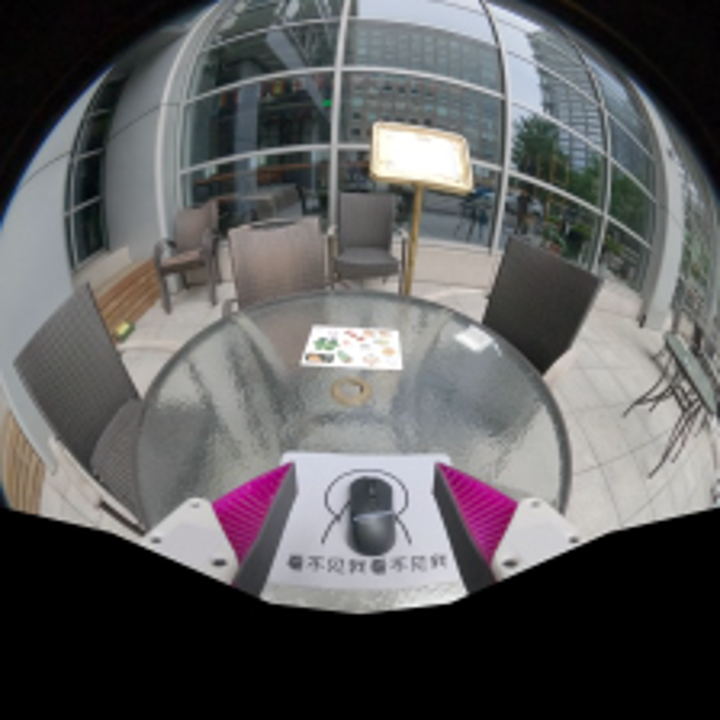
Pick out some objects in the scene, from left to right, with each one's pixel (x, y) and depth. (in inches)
1. brown wicker chair: [194, 242]; 94.4 in
2. brown wicker chair: [271, 258]; 52.5 in
3. white printed paper: [313, 551]; 11.6 in
4. colorful sticker sheet: [361, 348]; 25.4 in
5. brown wicker chair: [361, 236]; 95.5 in
6. black computer mouse: [371, 499]; 12.8 in
7. gold sign stand: [400, 152]; 36.1 in
8. brown wicker chair: [538, 300]; 42.1 in

